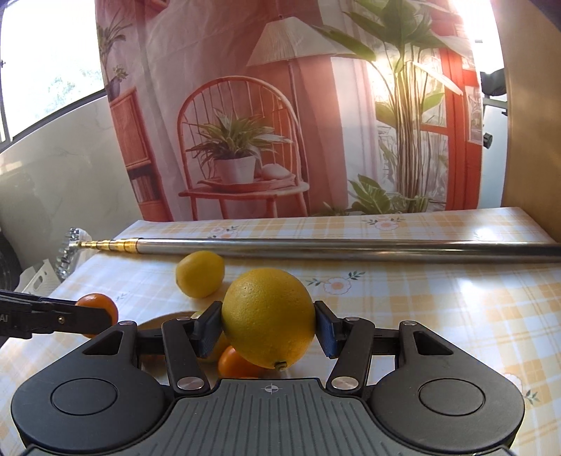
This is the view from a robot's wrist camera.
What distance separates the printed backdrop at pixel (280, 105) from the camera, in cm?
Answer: Roughly 62.5 cm from the viewpoint.
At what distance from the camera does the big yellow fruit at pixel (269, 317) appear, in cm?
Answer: It's roughly 11.4 cm from the lens.
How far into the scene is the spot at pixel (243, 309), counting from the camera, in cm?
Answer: 11.9 cm from the camera.
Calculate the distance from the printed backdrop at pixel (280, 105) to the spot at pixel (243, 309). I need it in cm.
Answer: Roughly 64.7 cm in a straight line.
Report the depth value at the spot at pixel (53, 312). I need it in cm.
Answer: 11.7 cm or so.
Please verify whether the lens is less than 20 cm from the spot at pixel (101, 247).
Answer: no
